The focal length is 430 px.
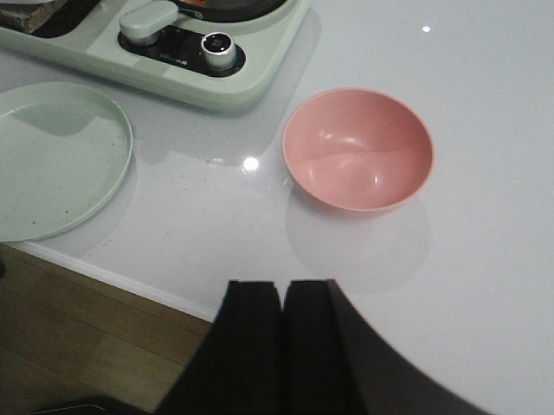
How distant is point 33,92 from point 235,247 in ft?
0.917

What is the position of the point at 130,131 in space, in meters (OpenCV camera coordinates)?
(-0.143, -0.065, 0.426)

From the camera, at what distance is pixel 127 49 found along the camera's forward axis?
1.402 feet

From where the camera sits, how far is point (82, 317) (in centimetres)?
113.5

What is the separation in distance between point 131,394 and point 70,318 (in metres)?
0.264

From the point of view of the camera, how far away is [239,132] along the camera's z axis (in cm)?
45.8

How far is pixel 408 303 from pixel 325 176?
13.8cm

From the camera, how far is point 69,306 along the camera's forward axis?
1.150m

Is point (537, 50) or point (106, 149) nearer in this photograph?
point (106, 149)

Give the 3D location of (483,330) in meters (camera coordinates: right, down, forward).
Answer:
(0.174, 0.111, 0.359)

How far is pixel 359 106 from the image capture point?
409 mm

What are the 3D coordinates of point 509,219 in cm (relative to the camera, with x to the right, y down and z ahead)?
(22.5, 2.1, 41.2)

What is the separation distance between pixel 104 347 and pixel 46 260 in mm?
819

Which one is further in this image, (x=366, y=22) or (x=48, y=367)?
(x=48, y=367)

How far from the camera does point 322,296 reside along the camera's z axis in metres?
0.104

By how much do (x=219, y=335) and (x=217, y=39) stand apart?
374mm

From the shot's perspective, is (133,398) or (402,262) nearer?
(402,262)

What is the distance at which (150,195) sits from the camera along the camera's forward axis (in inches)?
16.38

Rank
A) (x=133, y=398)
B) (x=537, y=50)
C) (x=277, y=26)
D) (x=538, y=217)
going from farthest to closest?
(x=133, y=398)
(x=537, y=50)
(x=277, y=26)
(x=538, y=217)

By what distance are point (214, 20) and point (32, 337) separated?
102.5cm

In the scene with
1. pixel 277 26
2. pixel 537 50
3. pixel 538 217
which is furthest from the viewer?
pixel 537 50

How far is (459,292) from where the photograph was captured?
1.229 feet

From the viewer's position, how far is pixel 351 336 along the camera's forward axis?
0.279 ft
